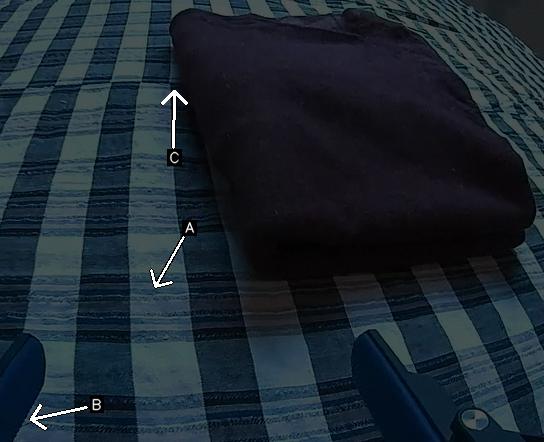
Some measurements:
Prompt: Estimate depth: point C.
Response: 264 mm

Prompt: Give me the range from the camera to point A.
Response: 160 mm

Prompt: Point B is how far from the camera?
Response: 110 mm

